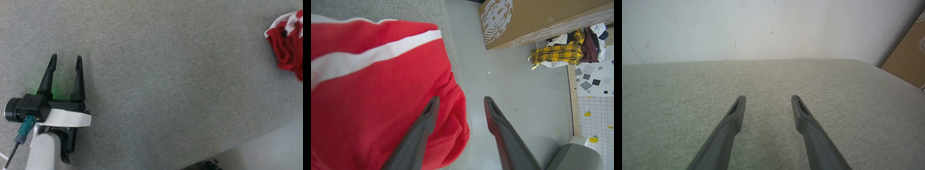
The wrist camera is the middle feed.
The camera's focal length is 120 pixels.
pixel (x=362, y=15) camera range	11.3 centimeters
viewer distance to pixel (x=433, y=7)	17.1 centimeters
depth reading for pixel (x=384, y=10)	12.6 centimeters
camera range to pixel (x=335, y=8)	10.1 centimeters
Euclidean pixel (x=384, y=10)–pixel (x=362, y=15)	2.3 centimeters
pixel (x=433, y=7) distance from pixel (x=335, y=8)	11.2 centimeters
